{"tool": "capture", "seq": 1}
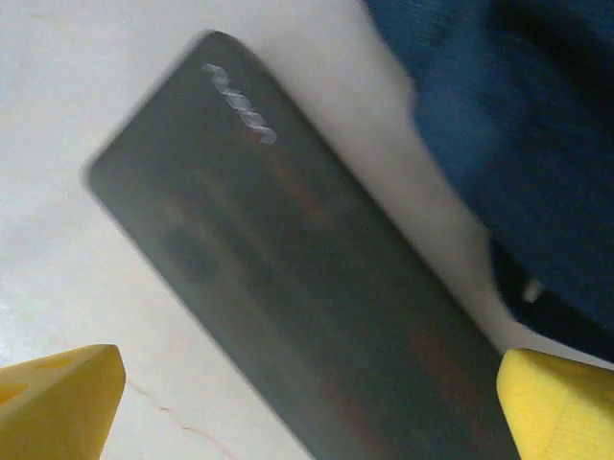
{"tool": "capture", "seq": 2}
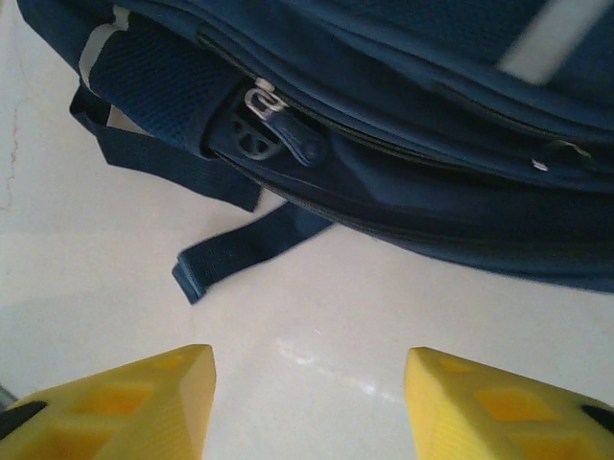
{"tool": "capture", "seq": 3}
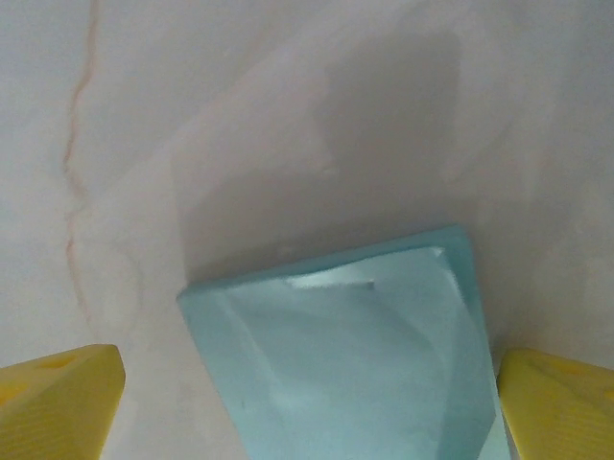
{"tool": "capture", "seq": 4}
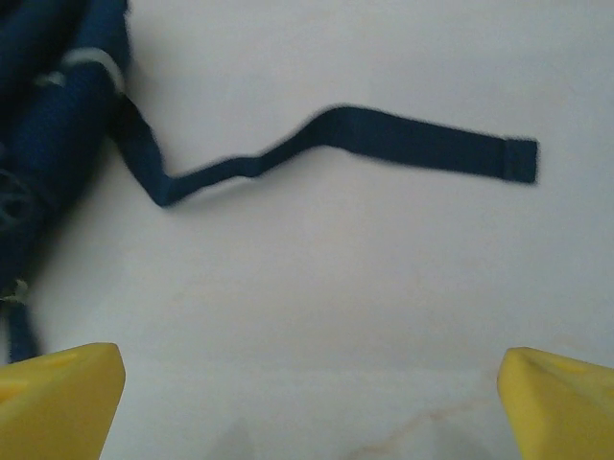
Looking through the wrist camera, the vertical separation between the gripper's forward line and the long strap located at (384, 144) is 0.024 m up.
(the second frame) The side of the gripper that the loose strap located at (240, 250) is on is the left.
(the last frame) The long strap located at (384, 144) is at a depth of 0.197 m.
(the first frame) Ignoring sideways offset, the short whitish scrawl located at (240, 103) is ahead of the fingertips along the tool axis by 0.046 m.
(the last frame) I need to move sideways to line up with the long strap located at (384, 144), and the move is 0.039 m to the right.
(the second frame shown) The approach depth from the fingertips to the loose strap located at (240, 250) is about 0.110 m.
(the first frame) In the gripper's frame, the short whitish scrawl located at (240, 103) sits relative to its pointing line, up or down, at 0.056 m up.
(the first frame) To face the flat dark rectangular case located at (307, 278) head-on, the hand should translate 0.001 m to the left and 0.006 m up.
